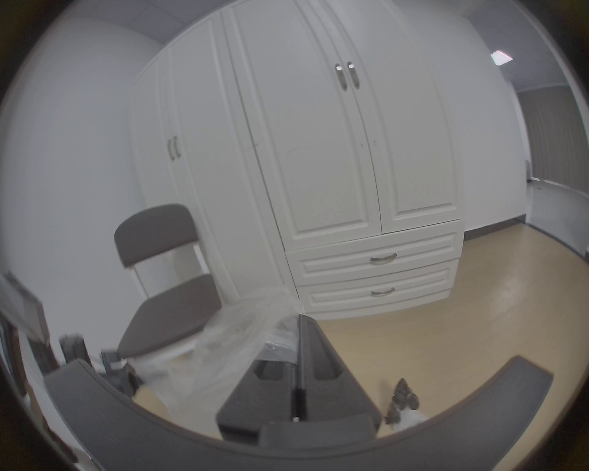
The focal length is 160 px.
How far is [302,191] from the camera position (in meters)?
0.568

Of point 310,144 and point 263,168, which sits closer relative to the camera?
point 310,144

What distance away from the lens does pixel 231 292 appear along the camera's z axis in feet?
2.697

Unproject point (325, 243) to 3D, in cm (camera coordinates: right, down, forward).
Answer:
(12.0, 2.7, 62.1)

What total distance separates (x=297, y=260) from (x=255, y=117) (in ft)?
1.941

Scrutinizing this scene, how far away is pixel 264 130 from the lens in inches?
19.99

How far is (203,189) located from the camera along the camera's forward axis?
63.2 cm

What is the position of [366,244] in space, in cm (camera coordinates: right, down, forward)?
(28.1, 3.2, 58.6)

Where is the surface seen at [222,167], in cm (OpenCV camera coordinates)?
(-29.5, -27.8, 58.3)

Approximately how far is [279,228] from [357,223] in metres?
0.305

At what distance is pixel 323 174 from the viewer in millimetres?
534

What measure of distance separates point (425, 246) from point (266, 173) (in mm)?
705

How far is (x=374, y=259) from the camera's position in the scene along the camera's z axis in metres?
0.599

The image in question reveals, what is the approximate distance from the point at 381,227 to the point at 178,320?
0.753 meters

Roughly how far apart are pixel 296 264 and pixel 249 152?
0.489m

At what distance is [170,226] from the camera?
1.894ft

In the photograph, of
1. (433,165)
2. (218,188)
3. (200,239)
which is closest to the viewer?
(433,165)

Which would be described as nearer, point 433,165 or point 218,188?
point 433,165

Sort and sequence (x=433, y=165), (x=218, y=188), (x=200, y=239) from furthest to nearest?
(x=200, y=239)
(x=218, y=188)
(x=433, y=165)

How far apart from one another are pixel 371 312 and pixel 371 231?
1.463ft

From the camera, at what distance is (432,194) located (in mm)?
475

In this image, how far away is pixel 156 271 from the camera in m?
0.879
